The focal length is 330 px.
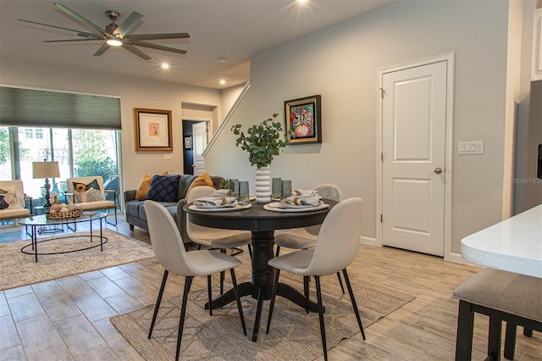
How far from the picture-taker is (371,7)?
3.64m

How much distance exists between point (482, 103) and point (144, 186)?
174 inches

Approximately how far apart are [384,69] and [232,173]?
10.3ft

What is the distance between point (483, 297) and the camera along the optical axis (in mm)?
1202

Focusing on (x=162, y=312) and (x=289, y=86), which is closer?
(x=162, y=312)

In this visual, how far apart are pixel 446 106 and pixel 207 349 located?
2.99 metres

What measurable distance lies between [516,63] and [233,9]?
286cm

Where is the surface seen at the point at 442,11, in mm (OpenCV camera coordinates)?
(1661, -1636, 3215)

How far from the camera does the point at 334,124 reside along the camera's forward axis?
4.22 m

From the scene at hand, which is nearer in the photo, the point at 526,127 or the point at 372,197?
the point at 526,127

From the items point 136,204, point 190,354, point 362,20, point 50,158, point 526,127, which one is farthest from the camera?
point 50,158

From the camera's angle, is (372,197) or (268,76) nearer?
(372,197)

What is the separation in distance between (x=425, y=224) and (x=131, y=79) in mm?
5852

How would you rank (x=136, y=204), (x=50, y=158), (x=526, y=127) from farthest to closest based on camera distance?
(x=50, y=158) → (x=136, y=204) → (x=526, y=127)

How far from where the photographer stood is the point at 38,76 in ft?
18.1

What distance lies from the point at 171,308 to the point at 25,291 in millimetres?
1378

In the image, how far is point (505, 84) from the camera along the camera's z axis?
2.89 m

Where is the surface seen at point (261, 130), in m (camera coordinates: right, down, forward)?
(-0.07, -0.34, 2.23)

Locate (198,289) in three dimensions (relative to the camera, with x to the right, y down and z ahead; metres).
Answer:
(-0.59, 0.89, 2.73)

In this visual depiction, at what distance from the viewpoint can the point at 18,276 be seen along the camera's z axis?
310cm

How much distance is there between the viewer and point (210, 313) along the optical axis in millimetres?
2279

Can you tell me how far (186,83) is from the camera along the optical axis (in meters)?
7.27

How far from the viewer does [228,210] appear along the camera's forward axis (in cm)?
206
